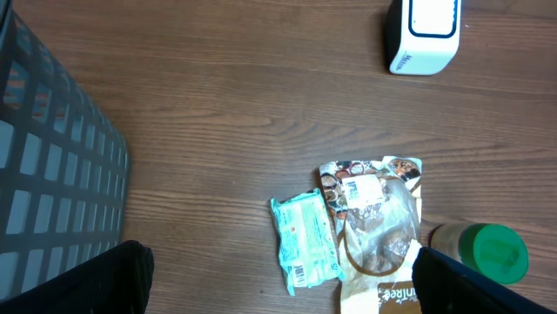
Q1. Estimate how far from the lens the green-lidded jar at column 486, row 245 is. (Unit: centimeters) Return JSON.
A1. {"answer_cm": 31.9}

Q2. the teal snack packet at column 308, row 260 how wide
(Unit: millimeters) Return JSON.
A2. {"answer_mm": 68}

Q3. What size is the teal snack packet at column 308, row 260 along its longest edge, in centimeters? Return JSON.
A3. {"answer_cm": 11.3}

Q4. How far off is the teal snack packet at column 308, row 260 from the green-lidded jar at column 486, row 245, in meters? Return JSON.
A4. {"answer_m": 0.205}

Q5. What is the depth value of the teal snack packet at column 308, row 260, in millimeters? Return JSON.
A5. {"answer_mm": 360}

